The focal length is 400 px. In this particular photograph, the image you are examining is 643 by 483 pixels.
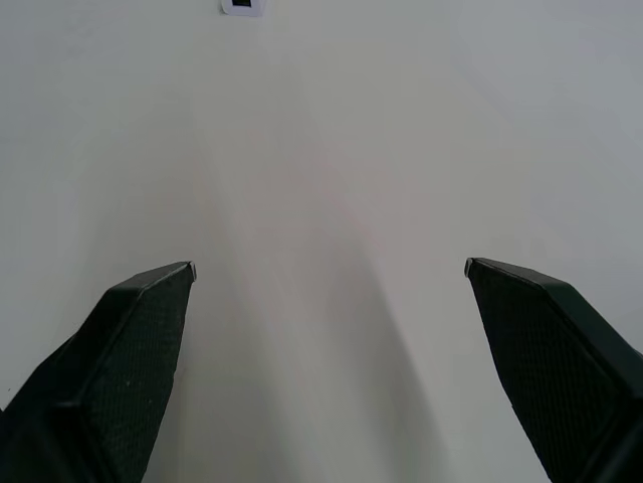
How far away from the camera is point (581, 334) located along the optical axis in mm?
62

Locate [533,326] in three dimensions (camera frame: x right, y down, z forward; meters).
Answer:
(0.040, 0.016, 0.072)

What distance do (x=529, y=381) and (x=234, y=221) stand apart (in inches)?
4.34

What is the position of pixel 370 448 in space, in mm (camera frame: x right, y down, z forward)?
(17, 62, 118)

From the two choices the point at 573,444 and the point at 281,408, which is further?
the point at 281,408

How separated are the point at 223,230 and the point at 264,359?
0.05 meters

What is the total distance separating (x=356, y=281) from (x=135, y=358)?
0.09 m

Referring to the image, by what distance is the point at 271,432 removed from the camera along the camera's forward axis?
116 millimetres

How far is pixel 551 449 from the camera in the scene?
66 millimetres

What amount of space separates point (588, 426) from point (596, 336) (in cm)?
1.3

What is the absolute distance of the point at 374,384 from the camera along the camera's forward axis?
126mm

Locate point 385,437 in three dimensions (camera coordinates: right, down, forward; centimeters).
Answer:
(2.1, 5.9, 11.9)

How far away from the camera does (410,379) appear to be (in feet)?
0.42

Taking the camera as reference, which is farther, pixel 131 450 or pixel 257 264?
pixel 257 264

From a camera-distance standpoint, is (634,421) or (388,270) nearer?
(634,421)

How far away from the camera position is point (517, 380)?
7.6cm

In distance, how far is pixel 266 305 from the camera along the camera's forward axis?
136 mm

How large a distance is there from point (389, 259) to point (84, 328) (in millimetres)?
108

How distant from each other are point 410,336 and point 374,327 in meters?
0.01

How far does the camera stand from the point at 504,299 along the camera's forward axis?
0.272ft

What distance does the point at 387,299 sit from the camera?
5.55 inches
